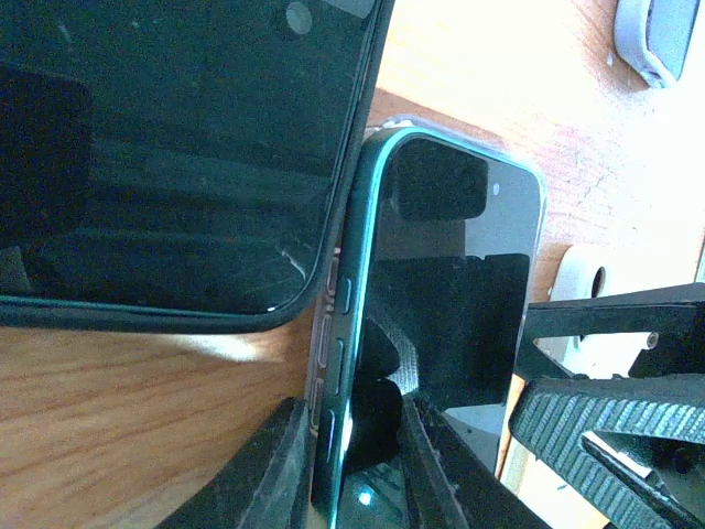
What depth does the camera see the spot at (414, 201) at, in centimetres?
About 8.6cm.
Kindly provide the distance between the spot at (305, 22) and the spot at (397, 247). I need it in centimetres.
Estimated: 4.3cm.
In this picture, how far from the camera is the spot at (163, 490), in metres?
The camera is 0.079m from the spot at (163, 490).
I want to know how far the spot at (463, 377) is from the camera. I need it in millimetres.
Its depth is about 106mm.
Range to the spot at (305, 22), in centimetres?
About 7.1cm from the camera.
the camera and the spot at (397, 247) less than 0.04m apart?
No
